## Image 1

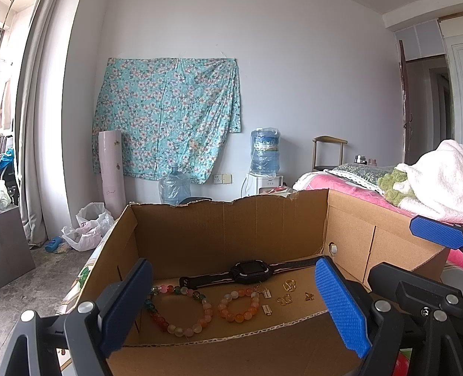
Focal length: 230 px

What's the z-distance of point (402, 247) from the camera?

approx. 20 centimetres

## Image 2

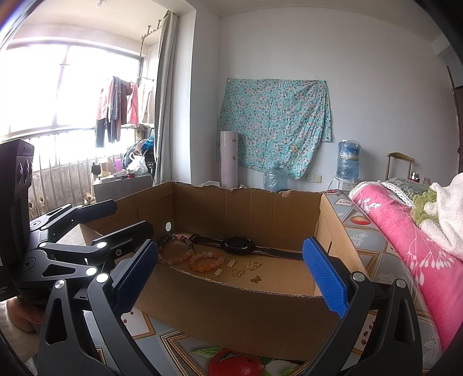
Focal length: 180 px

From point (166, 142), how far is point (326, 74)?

approx. 200 centimetres

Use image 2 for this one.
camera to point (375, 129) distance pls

approx. 139 centimetres

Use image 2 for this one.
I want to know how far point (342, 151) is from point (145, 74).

approx. 328 centimetres

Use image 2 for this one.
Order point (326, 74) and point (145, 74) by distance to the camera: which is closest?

point (326, 74)

